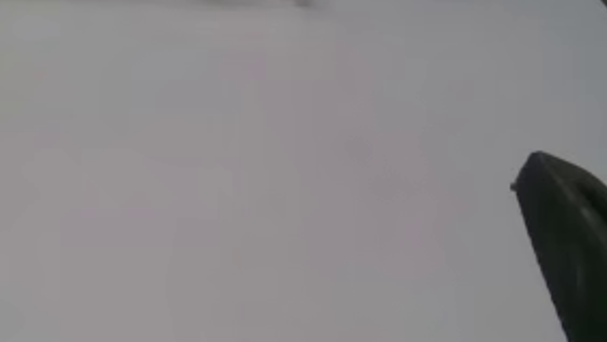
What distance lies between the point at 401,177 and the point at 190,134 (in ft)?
0.339

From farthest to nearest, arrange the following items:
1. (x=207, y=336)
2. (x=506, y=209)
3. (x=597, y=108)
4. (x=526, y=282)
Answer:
(x=597, y=108) > (x=506, y=209) > (x=526, y=282) > (x=207, y=336)

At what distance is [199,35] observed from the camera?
16.21 inches

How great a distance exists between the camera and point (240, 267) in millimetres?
287

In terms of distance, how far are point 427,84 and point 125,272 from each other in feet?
0.674

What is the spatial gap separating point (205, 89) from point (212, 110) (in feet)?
0.060

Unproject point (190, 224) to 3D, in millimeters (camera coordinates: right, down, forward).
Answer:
(-49, 23, 300)

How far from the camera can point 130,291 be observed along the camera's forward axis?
0.270m

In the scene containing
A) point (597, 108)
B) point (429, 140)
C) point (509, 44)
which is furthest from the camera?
point (509, 44)

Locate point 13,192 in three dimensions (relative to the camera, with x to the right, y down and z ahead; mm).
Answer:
(-130, 9, 299)

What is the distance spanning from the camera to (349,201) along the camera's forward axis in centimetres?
32.5

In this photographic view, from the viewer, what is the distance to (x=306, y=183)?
329 millimetres

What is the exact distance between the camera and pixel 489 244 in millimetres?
316

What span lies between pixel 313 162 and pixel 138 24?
15.1cm

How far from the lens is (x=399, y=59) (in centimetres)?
41.8

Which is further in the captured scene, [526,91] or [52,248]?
[526,91]

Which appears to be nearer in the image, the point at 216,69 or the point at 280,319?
the point at 280,319

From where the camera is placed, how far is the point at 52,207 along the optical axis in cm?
29.6

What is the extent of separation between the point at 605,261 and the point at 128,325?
0.196 m

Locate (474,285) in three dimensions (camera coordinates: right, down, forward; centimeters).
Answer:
(6.9, 4.7, 29.8)

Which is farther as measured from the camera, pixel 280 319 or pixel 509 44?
pixel 509 44

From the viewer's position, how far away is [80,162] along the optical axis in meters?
0.319

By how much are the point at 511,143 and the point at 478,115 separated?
0.024 m
